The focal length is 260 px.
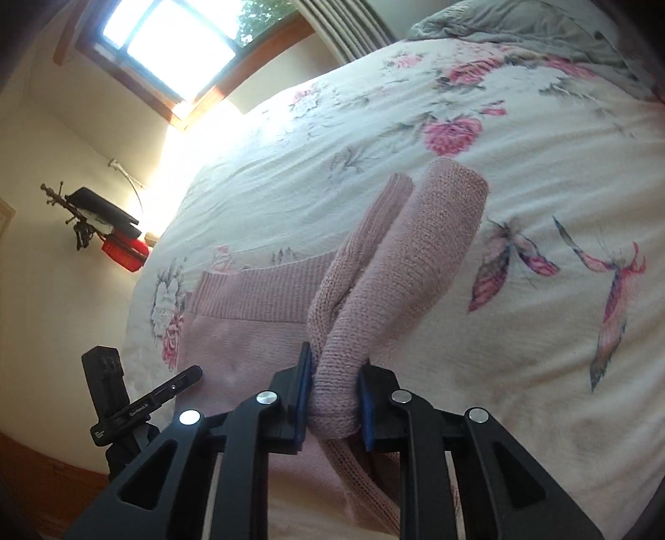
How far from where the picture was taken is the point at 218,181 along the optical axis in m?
0.653

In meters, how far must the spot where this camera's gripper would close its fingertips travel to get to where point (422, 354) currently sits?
0.100

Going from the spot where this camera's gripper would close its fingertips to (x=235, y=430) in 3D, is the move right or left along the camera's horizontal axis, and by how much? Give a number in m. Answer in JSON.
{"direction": "left", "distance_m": 0.028}

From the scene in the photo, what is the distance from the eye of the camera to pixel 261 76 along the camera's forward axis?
1.236m

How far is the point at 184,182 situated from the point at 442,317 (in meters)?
2.486

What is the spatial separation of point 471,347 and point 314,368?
13.3 cm

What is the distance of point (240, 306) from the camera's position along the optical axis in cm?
34.0

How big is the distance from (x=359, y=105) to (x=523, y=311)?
0.514 m

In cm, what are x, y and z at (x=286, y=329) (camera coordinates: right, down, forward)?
(-5.3, 5.2, 28.2)

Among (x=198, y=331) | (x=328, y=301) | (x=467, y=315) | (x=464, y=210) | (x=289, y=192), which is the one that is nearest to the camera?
(x=464, y=210)

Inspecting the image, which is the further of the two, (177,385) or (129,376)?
(129,376)

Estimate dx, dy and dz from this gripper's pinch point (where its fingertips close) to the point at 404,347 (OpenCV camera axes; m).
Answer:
(0.059, 0.018, 0.077)

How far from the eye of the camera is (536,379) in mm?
130

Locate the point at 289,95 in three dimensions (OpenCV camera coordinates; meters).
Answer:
(-0.165, -0.715, 0.774)

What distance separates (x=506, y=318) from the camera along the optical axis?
0.160 meters

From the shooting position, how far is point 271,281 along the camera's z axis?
32.3 cm

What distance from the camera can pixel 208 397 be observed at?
0.320 metres

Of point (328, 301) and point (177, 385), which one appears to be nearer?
point (328, 301)

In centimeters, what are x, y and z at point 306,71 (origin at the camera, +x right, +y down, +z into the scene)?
(-16.7, -134.5, 120.3)

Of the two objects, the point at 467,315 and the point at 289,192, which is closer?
the point at 467,315

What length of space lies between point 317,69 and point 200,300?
1.592m

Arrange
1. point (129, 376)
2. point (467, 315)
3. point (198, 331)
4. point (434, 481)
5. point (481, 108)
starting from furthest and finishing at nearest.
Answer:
1. point (129, 376)
2. point (198, 331)
3. point (481, 108)
4. point (467, 315)
5. point (434, 481)

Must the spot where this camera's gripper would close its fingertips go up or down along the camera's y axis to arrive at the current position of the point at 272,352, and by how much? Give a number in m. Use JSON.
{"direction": "down", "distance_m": 0.044}

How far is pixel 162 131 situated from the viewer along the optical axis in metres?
1.485

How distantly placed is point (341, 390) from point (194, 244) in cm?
55.1

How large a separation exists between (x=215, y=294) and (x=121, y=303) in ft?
6.875

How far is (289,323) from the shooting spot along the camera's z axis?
0.282 metres
